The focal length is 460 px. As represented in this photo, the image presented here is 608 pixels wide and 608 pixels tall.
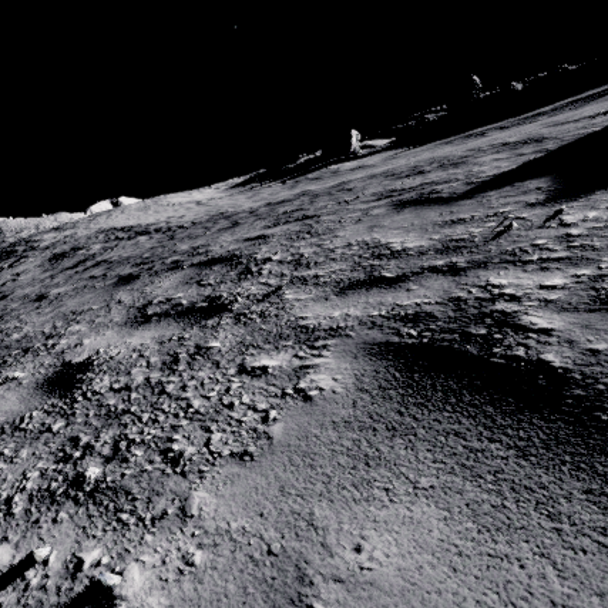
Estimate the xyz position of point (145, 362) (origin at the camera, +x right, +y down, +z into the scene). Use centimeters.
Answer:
(-93, 34, 260)

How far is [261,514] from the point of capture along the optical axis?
116 cm

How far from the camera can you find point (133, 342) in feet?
10.1

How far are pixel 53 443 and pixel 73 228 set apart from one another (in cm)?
3383

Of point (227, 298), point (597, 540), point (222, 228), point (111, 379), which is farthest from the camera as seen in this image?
point (222, 228)

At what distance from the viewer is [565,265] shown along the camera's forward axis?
2293mm

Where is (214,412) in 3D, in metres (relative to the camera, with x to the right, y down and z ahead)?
(-0.36, 0.43, 1.77)

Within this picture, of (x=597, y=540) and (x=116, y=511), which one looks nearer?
(x=597, y=540)

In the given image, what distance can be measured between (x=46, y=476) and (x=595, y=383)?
6.06 feet

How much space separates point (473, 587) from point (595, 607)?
184mm

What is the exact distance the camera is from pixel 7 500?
153cm

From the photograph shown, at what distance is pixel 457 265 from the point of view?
9.03ft

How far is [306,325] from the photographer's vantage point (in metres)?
2.47

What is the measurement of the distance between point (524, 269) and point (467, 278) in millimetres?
265

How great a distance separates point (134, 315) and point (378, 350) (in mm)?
2675

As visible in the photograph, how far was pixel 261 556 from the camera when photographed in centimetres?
104

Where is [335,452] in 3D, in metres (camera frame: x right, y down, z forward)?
(0.09, 0.43, 1.34)

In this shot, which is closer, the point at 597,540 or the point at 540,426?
the point at 597,540

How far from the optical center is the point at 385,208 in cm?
565

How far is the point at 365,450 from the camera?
1.31 metres

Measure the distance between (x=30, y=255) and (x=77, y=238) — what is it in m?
3.17

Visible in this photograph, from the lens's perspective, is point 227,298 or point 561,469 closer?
point 561,469

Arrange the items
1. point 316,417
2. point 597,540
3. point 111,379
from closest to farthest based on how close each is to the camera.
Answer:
point 597,540 < point 316,417 < point 111,379
